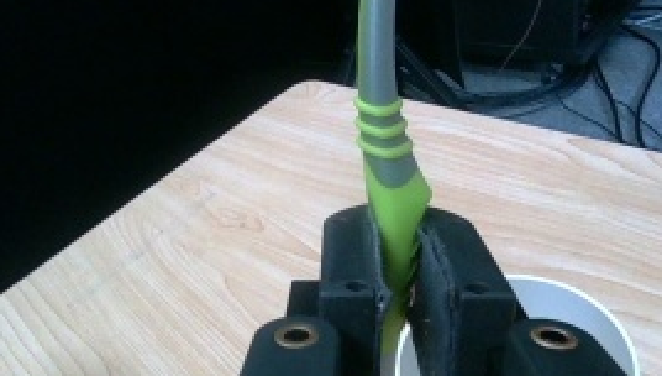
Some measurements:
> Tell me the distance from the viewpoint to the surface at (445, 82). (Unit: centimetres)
157.5
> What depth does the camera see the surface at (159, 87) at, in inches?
36.9
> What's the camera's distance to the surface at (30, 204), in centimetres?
83.0
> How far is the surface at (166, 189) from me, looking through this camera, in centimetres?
51.5
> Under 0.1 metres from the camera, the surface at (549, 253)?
No
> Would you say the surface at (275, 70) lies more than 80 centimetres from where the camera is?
Yes
